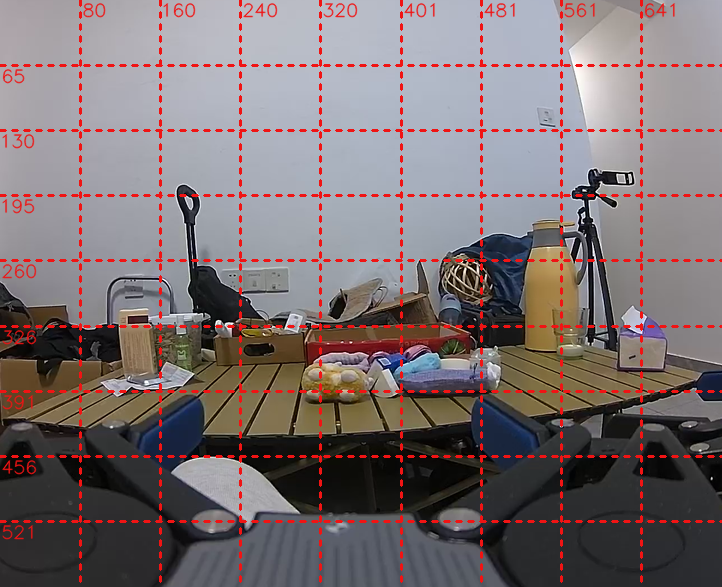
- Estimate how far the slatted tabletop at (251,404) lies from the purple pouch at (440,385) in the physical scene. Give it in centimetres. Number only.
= 28.9
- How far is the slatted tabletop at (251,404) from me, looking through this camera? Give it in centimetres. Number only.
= 61.4
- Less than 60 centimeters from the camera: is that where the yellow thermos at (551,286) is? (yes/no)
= No
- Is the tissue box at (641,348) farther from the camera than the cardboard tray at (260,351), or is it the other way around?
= cardboard tray
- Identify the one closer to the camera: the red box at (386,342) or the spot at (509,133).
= red box at (386,342)
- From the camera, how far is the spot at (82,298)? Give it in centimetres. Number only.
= 144.9
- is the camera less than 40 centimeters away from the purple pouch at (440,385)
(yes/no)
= No
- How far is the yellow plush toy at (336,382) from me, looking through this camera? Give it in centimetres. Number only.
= 61.1
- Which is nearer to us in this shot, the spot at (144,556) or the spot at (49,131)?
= spot at (144,556)
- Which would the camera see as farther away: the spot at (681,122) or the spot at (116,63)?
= spot at (681,122)
